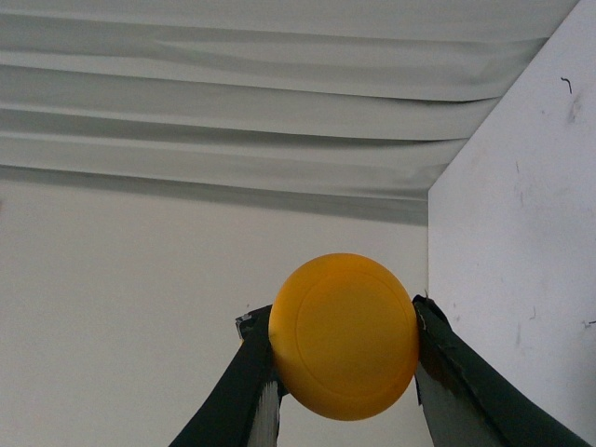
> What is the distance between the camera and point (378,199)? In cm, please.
Measured from the camera, point (378,199) is 94.1 centimetres away.
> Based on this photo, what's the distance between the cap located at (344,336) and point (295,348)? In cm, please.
The distance from the cap located at (344,336) to point (295,348) is 1.1 centimetres.
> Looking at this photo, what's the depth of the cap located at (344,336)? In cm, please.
The cap located at (344,336) sits 8.4 centimetres from the camera.
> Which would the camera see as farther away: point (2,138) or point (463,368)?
Between point (2,138) and point (463,368), the object deeper in the scene is point (2,138).
